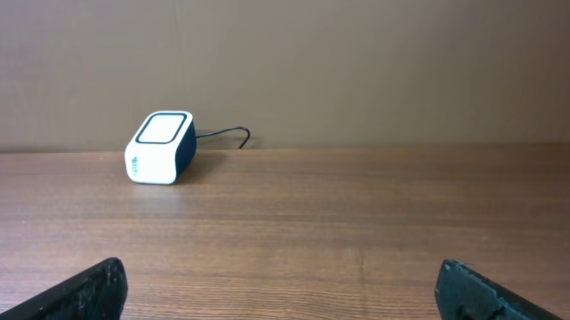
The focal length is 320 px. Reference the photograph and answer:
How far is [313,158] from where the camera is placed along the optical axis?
1.940 feet

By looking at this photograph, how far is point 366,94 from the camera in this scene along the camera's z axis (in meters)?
0.60

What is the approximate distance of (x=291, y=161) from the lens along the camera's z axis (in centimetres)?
58.6

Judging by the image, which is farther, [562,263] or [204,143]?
[204,143]

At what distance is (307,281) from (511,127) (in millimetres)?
523

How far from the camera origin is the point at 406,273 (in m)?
0.34

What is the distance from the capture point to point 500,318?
0.227 feet

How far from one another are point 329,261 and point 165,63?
0.46 m

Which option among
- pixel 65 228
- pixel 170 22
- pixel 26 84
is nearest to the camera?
pixel 65 228

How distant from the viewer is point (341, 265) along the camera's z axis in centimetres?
35.0

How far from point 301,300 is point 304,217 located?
13.4 centimetres

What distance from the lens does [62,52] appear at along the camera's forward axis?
59.2 centimetres

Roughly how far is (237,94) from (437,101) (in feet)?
1.22

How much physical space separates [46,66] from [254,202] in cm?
49.7

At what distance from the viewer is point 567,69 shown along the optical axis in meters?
0.56

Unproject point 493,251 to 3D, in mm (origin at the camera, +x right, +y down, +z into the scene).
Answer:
(232, 102, 359)

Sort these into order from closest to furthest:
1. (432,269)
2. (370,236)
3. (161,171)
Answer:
(432,269)
(370,236)
(161,171)

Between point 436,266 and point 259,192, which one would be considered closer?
point 436,266

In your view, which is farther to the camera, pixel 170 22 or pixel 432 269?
pixel 170 22

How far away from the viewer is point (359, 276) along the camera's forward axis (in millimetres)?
335

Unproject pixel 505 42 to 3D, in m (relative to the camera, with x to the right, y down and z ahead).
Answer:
(0.373, -0.199, 0.542)

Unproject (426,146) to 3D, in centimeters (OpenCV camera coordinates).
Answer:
(27.2, -2.6, 62.2)

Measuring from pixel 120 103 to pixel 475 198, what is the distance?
64.2cm
